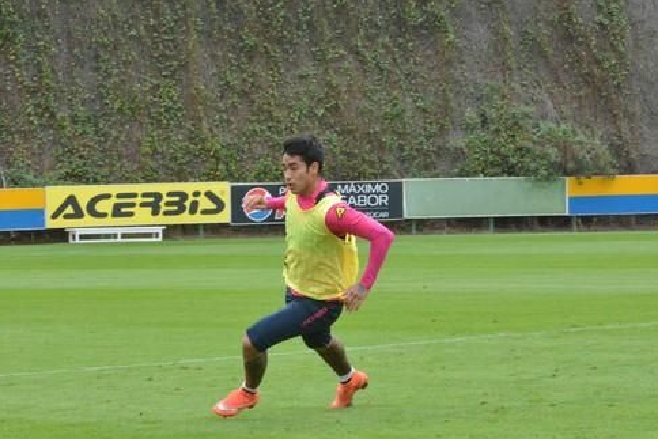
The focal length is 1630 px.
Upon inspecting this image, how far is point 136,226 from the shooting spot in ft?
159

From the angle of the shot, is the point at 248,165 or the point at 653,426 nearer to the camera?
the point at 653,426

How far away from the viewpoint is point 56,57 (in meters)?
56.2

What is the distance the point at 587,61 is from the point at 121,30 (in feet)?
58.4

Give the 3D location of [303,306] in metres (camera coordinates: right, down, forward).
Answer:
(-0.19, 0.65, 12.10)

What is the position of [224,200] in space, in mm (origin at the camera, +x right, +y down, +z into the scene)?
(-3143, -575, 49346)

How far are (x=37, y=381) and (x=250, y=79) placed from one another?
1709 inches

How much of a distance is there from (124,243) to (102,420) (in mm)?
34089

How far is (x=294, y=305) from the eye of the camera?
39.7 ft

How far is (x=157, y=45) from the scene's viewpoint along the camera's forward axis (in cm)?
5721

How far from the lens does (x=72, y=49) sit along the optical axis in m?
56.5

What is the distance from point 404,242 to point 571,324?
2474cm

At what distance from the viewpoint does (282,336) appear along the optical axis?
1206 centimetres

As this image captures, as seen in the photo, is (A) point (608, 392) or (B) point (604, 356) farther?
(B) point (604, 356)

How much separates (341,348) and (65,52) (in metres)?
45.3

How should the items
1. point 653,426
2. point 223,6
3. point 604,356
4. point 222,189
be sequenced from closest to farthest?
1. point 653,426
2. point 604,356
3. point 222,189
4. point 223,6

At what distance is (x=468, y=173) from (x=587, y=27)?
906 centimetres

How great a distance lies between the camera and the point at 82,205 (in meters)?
48.0

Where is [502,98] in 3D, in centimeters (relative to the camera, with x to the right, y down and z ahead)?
(637, -445, 6012)

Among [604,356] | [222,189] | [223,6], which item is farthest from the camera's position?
[223,6]

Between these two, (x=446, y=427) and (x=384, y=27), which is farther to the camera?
(x=384, y=27)

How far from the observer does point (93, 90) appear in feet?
184

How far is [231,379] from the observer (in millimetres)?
14708
